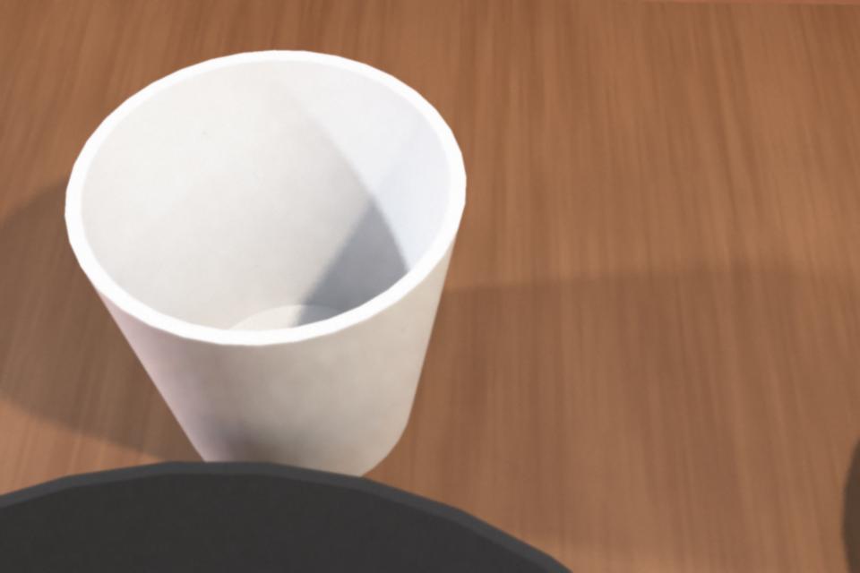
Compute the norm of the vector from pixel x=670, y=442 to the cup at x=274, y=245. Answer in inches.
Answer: 4.4 in
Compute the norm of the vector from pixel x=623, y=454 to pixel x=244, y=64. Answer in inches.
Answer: 5.2 in
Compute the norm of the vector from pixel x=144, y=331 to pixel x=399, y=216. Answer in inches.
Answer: 3.1 in
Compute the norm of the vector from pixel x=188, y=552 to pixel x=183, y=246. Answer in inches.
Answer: 3.1 in
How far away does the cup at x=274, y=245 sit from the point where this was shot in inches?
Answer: 13.6 in
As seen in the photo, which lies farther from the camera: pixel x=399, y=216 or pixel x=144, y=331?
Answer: pixel x=399, y=216
